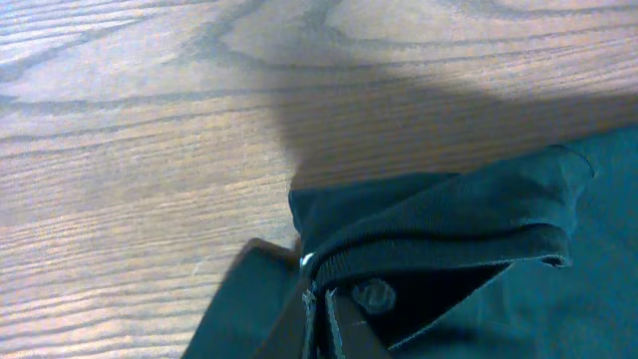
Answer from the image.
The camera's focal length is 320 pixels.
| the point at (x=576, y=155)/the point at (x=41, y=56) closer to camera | The point at (x=576, y=155). |
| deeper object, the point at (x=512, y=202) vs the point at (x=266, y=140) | The point at (x=266, y=140). |
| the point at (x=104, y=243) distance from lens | 25 cm. |
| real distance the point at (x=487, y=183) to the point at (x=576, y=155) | 8 cm. |
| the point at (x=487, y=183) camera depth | 21 cm. |
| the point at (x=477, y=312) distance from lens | 23 cm. |
